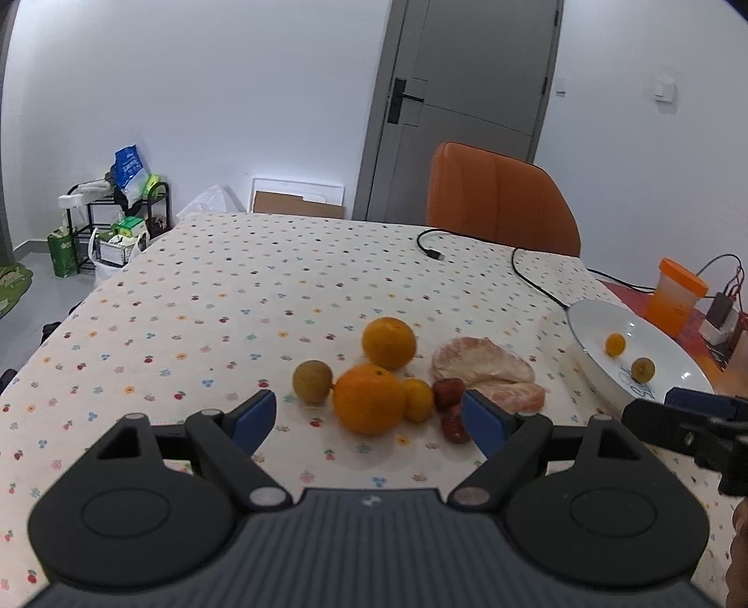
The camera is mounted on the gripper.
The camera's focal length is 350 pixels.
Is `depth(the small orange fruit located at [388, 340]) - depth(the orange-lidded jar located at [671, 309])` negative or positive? Negative
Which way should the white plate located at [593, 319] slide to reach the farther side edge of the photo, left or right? Left
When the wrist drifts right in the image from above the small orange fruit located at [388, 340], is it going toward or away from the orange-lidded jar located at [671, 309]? Toward
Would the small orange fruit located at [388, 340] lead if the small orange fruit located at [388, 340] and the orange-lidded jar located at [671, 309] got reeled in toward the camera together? Yes
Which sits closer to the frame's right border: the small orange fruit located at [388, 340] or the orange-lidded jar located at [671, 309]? The orange-lidded jar
